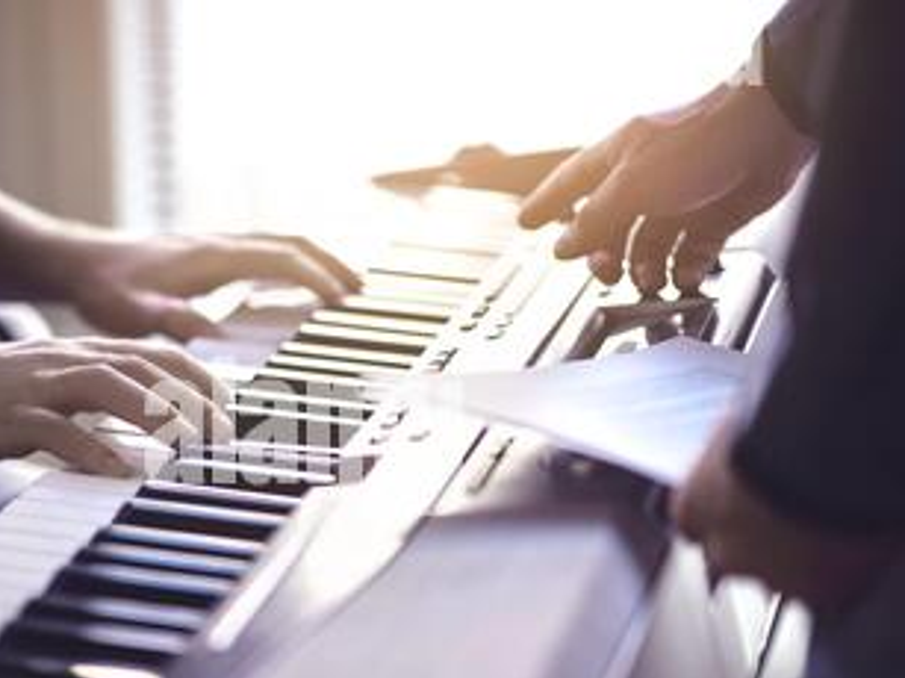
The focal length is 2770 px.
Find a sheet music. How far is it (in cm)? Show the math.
Location: (617, 402)
Edge pixels: (417, 387), (741, 402)
Apparent span = sqrt((741 - 417)^2 + (402 - 387)^2) = 324 px
Actual span: about 20.0 cm
Distance = focal length * actual span / apparent span = 2770 * 20.0 / 324 = 171.0 cm
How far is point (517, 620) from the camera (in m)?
1.527
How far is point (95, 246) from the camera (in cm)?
242.9
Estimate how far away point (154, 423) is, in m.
1.805
